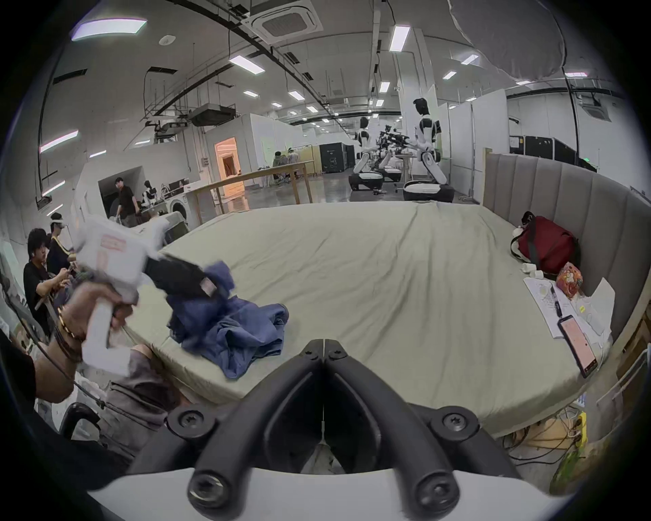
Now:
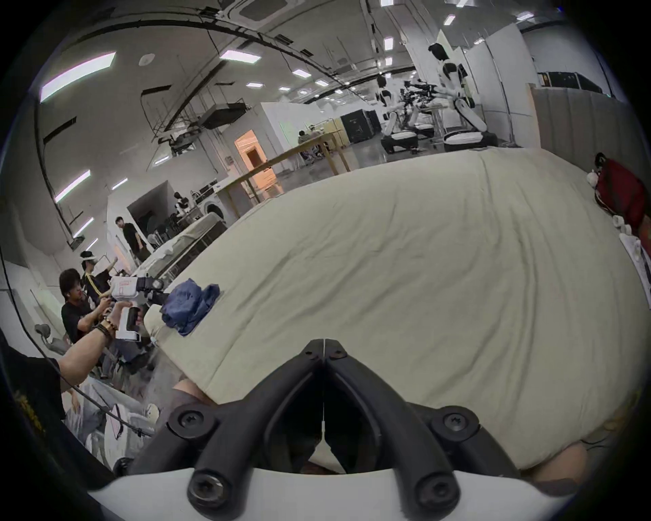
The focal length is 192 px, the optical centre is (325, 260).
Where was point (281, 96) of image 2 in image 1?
[271, 111]
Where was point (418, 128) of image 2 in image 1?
[387, 171]
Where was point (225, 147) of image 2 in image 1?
[205, 148]
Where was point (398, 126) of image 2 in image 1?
[368, 166]
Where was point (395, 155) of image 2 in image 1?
[358, 192]
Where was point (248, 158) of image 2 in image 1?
[223, 164]
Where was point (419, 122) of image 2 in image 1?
[390, 165]
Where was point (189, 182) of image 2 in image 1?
[161, 174]
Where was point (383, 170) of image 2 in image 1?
[332, 208]
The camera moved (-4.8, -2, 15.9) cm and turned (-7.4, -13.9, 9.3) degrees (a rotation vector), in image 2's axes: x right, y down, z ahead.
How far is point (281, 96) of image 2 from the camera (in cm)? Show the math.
Same point in image 1: (271, 111)
Lens distortion: too large to triangulate
Depth by eye ≈ 608.3 cm
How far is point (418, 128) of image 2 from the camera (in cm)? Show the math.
Same point in image 1: (387, 171)
Lens distortion: too large to triangulate
Depth by eye ≈ 336.3 cm
